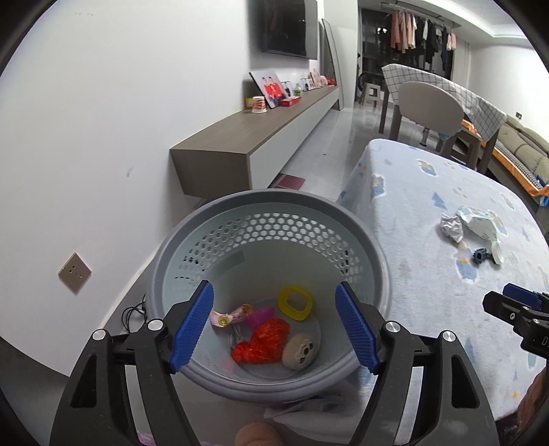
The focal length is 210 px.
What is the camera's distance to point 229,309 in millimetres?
373

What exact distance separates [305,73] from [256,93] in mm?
1193

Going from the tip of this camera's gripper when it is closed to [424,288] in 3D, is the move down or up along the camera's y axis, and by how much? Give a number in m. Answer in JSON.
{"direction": "down", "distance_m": 0.034}

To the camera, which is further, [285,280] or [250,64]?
[250,64]

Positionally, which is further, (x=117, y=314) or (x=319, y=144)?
(x=319, y=144)

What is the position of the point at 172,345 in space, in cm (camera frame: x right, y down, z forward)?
(-4.0, 4.4, 6.5)

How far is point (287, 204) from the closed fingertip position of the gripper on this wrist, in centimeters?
18.8

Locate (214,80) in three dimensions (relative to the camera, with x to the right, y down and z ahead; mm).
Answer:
(-263, -652, 726)

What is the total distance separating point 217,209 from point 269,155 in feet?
1.659

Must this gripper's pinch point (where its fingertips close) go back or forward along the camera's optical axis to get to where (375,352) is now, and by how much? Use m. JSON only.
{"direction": "back", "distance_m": 0.068}

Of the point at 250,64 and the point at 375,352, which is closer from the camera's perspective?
the point at 375,352

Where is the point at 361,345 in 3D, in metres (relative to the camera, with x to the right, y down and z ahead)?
(0.036, 0.048, 0.073)

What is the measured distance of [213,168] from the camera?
0.641 meters

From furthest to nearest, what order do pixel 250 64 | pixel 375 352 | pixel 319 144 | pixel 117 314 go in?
pixel 319 144, pixel 250 64, pixel 117 314, pixel 375 352

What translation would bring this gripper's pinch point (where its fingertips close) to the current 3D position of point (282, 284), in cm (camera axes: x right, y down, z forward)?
(1.4, 7.3, 27.5)

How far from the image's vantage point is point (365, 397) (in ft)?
0.408

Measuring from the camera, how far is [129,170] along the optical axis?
0.515 meters

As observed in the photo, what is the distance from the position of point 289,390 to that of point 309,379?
0.017m

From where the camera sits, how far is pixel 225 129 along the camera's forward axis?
74.5 centimetres

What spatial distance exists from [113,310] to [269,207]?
0.647m

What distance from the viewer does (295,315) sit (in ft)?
1.355

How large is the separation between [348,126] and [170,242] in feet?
7.681

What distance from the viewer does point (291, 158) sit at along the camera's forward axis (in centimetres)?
135.7

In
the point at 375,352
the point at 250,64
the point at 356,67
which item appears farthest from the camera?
the point at 356,67

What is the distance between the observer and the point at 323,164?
1314 millimetres

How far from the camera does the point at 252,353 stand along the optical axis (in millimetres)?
319

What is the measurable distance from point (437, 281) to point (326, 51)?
3286 millimetres
